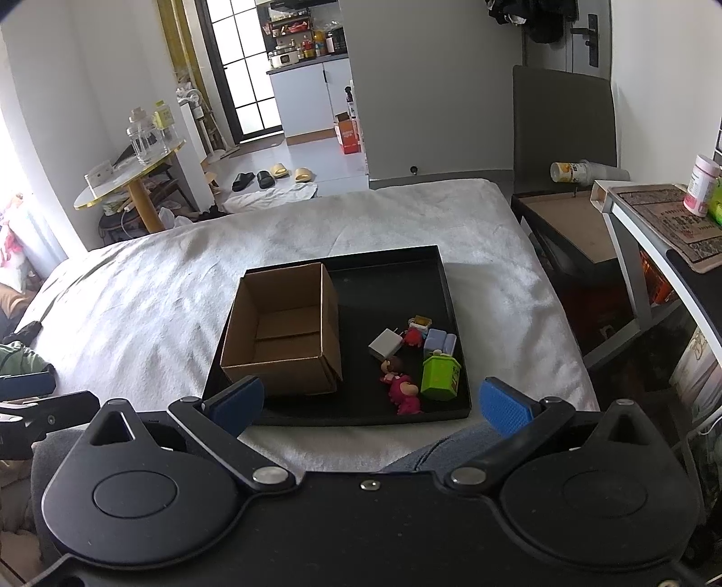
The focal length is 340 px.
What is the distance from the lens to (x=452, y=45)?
48.92 inches

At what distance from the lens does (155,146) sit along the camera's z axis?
0.907m

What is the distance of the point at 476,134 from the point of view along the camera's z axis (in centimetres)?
157.4

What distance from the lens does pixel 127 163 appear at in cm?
103.4

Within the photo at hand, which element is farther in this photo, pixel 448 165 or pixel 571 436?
pixel 448 165

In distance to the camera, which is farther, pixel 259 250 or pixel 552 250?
pixel 259 250

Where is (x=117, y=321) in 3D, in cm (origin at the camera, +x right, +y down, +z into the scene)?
(-64.7, 5.7, 68.8)

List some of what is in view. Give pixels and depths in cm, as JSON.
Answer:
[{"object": "black tray", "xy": [397, 262], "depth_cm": 64.0}, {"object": "lilac block", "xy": [440, 342], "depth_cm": 46.2}, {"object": "dark side table", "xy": [568, 221], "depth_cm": 70.2}, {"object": "empty open cardboard box", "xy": [281, 334], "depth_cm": 54.7}, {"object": "white charger cube", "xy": [384, 346], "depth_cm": 49.7}, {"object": "green toy bin", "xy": [440, 377], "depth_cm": 41.9}]

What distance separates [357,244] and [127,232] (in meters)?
1.399

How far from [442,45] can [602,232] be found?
1.221 m

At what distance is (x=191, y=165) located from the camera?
1.747m

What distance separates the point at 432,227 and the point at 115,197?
1.712m

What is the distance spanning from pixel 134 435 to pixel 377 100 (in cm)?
174.5

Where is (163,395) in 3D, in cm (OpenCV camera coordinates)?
(-37.1, 17.4, 51.0)

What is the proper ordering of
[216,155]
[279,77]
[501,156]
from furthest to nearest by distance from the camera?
1. [216,155]
2. [279,77]
3. [501,156]

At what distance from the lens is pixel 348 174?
80.46 inches

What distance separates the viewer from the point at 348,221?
2.648ft

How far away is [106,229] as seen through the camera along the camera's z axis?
1.380 metres
